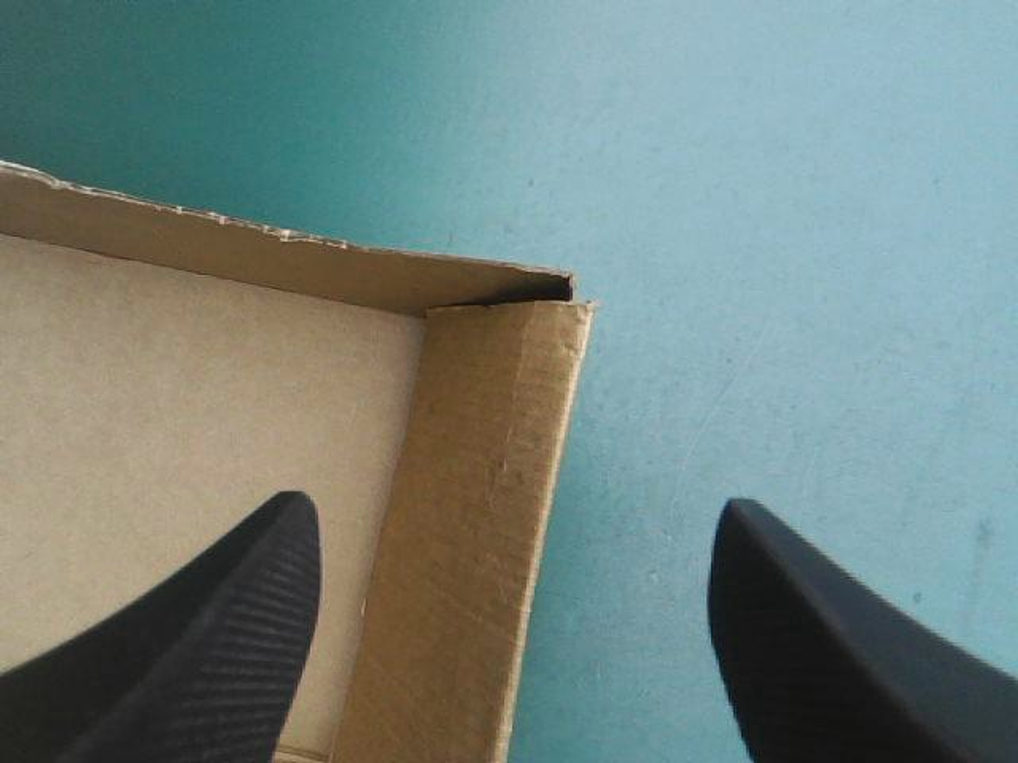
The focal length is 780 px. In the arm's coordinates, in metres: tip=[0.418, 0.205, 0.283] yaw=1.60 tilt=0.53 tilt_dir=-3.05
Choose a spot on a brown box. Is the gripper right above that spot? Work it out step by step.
Brown box: at (202, 364)
Going straight down, the gripper lands at: (525, 503)
Error right in the picture ≈ -0.120 m
Error up in the picture ≈ 0.050 m
Picture right, in the arm's axes = (cos(yaw), sin(yaw)) = (cos(1.60), sin(1.60)) = (-0.029, 1.000)
Picture up, in the arm's axes = (-sin(yaw), cos(yaw)) = (-1.000, -0.029)
Move = error right × picture right + error up × picture up = -0.120 × (-0.029, 1.000) + 0.050 × (-1.000, -0.029) = (-0.047, -0.121) m
New position = tip + move = (0.418, 0.205) + (-0.047, -0.121) = (0.371, 0.084) m
Distance to move = √((-0.047)² + (-0.121)²) = 0.130 m
Lined up (within 0.02 m)? 0.130 ≥ 0.02, so no
